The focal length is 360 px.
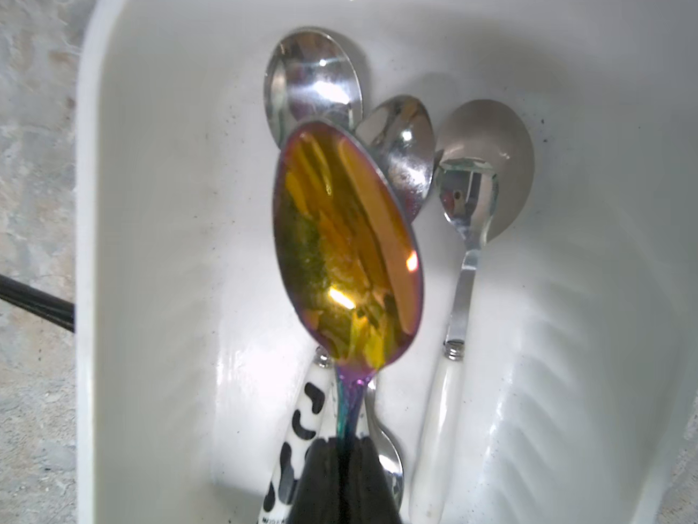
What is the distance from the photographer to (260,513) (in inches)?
6.95

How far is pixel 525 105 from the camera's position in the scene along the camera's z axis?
0.458 ft

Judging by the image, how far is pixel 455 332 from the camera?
0.16 meters

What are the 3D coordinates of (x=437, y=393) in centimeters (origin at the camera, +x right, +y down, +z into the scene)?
(3.9, 5.4, 16.3)

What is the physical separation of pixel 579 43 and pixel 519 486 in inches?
6.29

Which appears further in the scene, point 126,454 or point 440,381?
point 440,381

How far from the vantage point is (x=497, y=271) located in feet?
0.51

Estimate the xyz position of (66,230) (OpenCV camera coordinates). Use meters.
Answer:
(-0.128, -0.013, 0.157)

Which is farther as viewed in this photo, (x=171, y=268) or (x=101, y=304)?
(x=171, y=268)

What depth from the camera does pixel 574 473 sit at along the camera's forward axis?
13.1cm

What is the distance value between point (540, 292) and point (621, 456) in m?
0.06

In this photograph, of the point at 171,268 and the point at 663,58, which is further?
the point at 171,268

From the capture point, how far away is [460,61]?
0.439 ft

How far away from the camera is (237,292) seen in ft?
0.52

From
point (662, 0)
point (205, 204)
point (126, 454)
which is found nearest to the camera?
point (662, 0)

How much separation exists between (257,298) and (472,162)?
104 mm

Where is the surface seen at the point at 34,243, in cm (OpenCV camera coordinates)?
(-14.4, -0.8, 15.8)

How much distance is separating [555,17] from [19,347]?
25.2cm

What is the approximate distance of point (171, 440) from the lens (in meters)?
0.15

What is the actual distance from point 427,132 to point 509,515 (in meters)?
0.16

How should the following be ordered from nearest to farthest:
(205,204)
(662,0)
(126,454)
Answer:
(662,0) < (126,454) < (205,204)

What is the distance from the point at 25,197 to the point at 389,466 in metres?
0.20

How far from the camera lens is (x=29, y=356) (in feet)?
0.56
